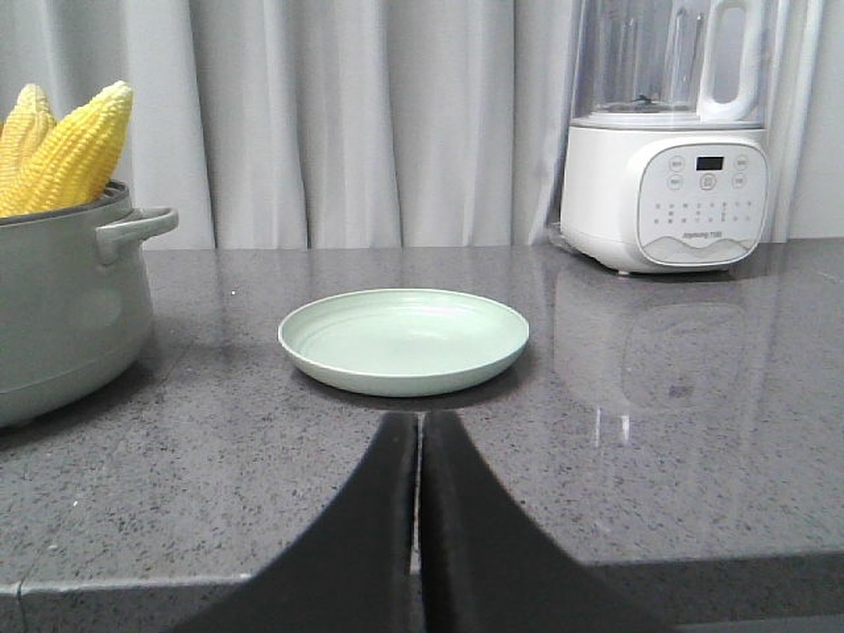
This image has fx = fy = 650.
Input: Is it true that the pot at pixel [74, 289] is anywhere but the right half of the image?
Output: yes
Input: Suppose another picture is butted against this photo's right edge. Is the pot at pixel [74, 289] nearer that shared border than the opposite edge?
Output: no
